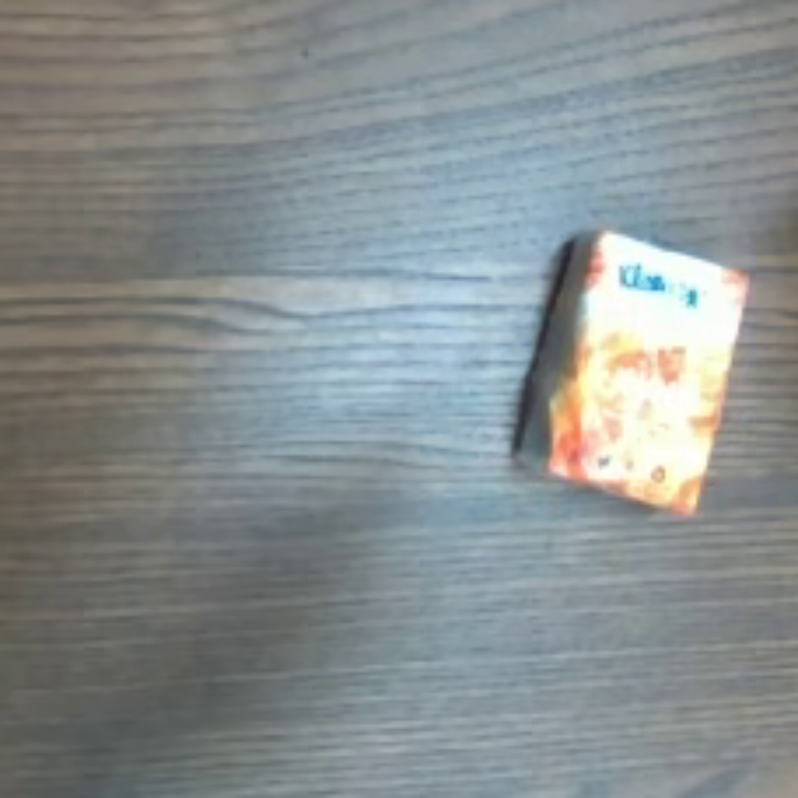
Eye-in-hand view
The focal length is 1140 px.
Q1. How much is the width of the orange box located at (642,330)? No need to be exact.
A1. 6 centimetres

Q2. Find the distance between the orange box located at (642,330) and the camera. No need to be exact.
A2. 34 centimetres

